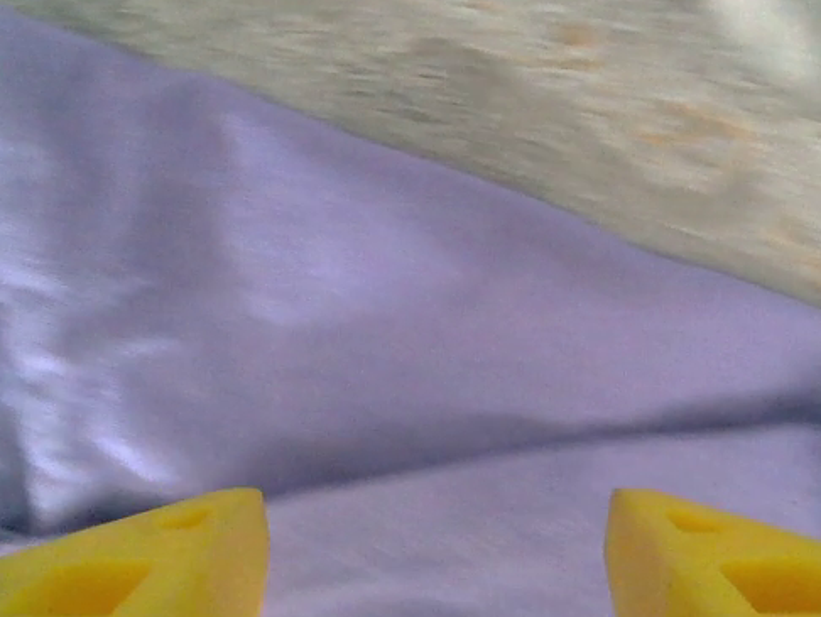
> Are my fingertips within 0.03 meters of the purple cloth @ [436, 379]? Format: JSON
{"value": false}
